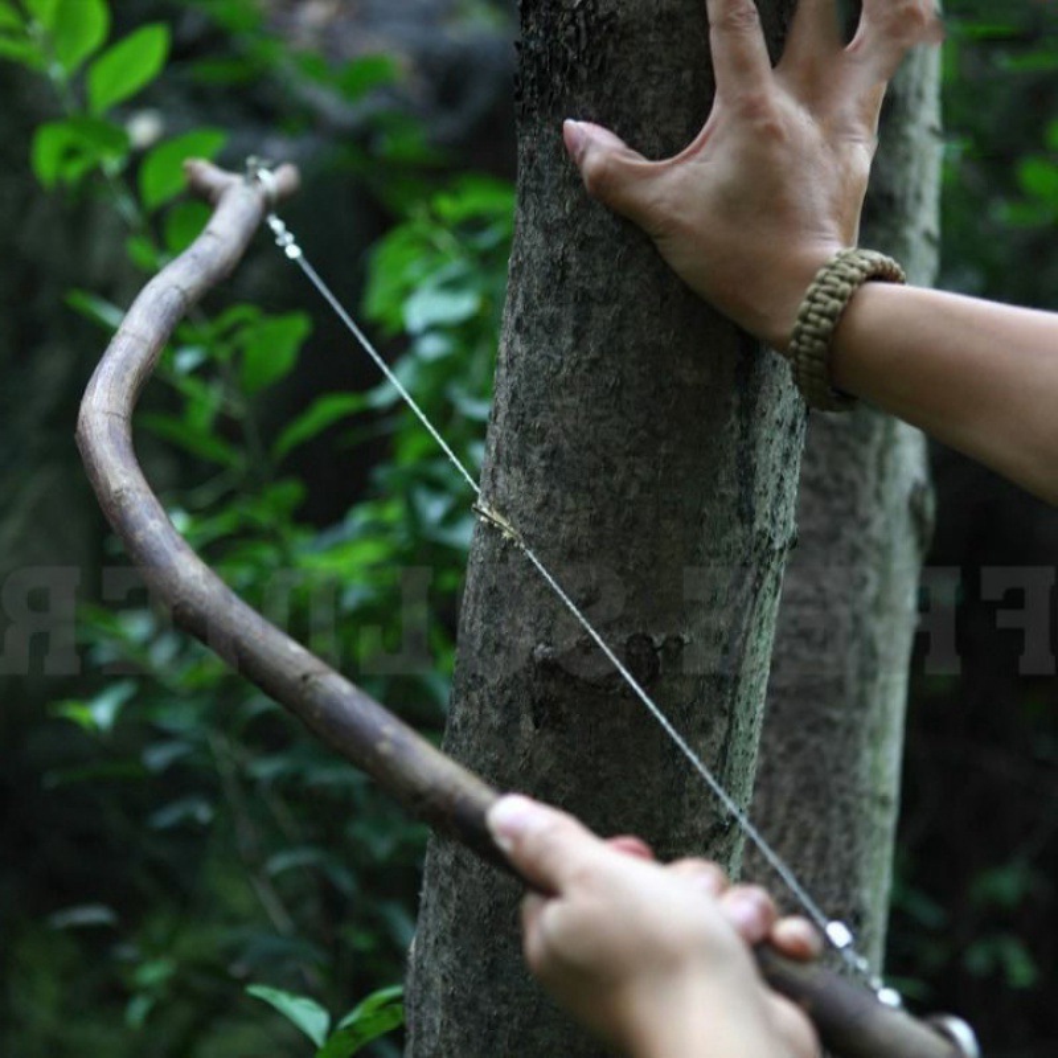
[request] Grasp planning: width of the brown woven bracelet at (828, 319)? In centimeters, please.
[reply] The brown woven bracelet at (828, 319) is approximately 1.7 cm in width.
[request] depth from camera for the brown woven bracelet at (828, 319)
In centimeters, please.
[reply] The camera sees the brown woven bracelet at (828, 319) at a depth of 93.2 cm.
